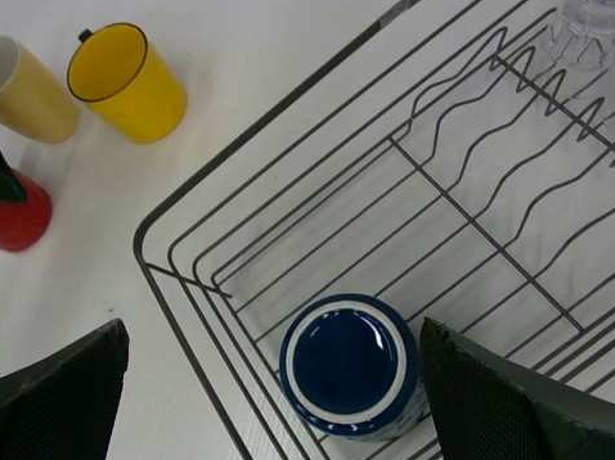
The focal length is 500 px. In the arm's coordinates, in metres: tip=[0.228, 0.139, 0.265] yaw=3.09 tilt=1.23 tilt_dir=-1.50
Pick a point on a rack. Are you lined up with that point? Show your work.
Rack: at (506, 210)
Spot straight below the gripper: (358, 380)
Error right in the picture ≈ 0.106 m
Error up in the picture ≈ 0.136 m
Picture right, in the arm's axes = (cos(yaw), sin(yaw)) = (cos(3.09), sin(3.09)) = (-0.999, 0.052)
Picture up, in the arm's axes = (-sin(yaw), cos(yaw)) = (-0.052, -0.999)
Move = error right × picture right + error up × picture up = 0.106 × (-0.999, 0.052) + 0.136 × (-0.052, -0.999) = (-0.113, -0.130) m
New position = tip + move = (0.228, 0.139) + (-0.113, -0.130) = (0.115, 0.009) m
Distance to move = √((-0.113)² + (-0.130)²) = 0.172 m
Lined up (within 0.02 m)? 0.172 ≥ 0.02, so no
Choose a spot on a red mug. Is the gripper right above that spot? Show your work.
Red mug: at (12, 226)
Spot straight below the gripper: (358, 380)
Error right in the picture ≈ -0.350 m
Error up in the picture ≈ 0.172 m
Picture right, in the arm's axes = (cos(yaw), sin(yaw)) = (cos(3.09), sin(3.09)) = (-0.999, 0.052)
Picture up, in the arm's axes = (-sin(yaw), cos(yaw)) = (-0.052, -0.999)
Move = error right × picture right + error up × picture up = -0.350 × (-0.999, 0.052) + 0.172 × (-0.052, -0.999) = (0.341, -0.190) m
New position = tip + move = (0.228, 0.139) + (0.341, -0.190) = (0.569, -0.051) m
Distance to move = √(0.341² + (-0.190)²) = 0.390 m
Lined up (within 0.02 m)? 0.390 ≥ 0.02, so no
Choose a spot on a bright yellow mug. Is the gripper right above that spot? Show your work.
Bright yellow mug: at (129, 84)
Spot straight below the gripper: (358, 380)
Error right in the picture ≈ -0.193 m
Error up in the picture ≈ 0.269 m
Picture right, in the arm's axes = (cos(yaw), sin(yaw)) = (cos(3.09), sin(3.09)) = (-0.999, 0.052)
Picture up, in the arm's axes = (-sin(yaw), cos(yaw)) = (-0.052, -0.999)
Move = error right × picture right + error up × picture up = -0.193 × (-0.999, 0.052) + 0.269 × (-0.052, -0.999) = (0.179, -0.279) m
New position = tip + move = (0.228, 0.139) + (0.179, -0.279) = (0.407, -0.140) m
Distance to move = √(0.179² + (-0.279)²) = 0.331 m
Lined up (within 0.02 m)? 0.331 ≥ 0.02, so no
